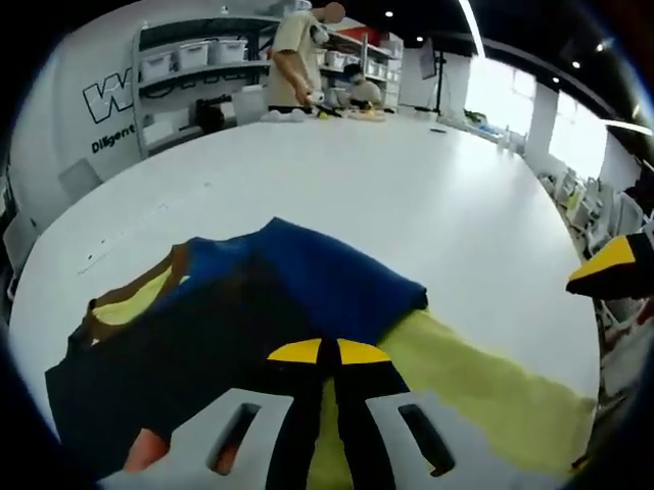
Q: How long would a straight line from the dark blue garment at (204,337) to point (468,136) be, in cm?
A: 145.8 cm
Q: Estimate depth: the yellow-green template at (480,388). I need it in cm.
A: 8.8 cm
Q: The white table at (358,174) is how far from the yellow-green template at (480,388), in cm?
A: 31.5 cm
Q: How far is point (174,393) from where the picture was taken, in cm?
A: 7.7 cm
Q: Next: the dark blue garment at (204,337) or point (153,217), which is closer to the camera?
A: The dark blue garment at (204,337)
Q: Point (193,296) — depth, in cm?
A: 13.1 cm
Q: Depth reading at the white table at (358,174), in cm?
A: 32.6 cm
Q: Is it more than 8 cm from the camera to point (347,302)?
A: Yes
